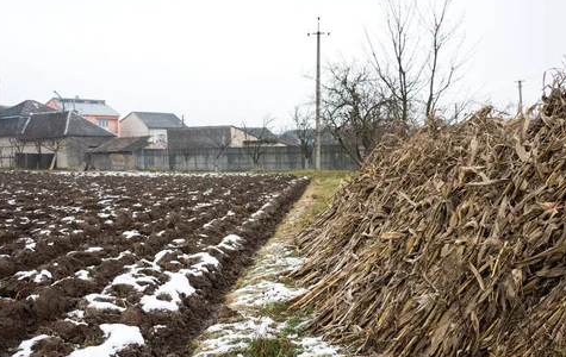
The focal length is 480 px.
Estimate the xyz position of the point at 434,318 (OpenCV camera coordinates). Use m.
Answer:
(1.17, 1.09, 3.74)

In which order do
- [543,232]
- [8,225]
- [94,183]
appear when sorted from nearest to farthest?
[543,232] → [8,225] → [94,183]

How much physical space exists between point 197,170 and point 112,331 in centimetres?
3508

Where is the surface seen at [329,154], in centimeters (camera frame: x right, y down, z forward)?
(329, -172, 3438)

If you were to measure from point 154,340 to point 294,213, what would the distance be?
357 inches

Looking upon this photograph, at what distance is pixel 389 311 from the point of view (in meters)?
4.11

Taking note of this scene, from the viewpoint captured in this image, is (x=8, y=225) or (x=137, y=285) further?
(x=8, y=225)

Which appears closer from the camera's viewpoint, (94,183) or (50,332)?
(50,332)

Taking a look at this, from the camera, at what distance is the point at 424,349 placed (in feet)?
12.0

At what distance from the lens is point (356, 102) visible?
20.2 metres

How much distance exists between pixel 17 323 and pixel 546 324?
4.38 m

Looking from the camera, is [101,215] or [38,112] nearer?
[101,215]

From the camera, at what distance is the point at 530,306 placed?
10.9 ft

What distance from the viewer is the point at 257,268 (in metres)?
7.43

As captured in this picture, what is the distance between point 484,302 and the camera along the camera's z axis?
3.55 metres

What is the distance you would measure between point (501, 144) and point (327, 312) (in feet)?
7.79

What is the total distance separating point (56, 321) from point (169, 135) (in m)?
49.8

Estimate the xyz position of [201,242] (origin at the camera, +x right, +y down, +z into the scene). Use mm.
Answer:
(-1406, 1106, 8289)

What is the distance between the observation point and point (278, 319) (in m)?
5.03

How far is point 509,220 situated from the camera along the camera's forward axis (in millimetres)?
3896

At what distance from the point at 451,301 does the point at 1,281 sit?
5.04 m

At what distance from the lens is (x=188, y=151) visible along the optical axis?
3976 cm

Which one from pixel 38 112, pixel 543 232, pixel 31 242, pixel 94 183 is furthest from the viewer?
pixel 38 112
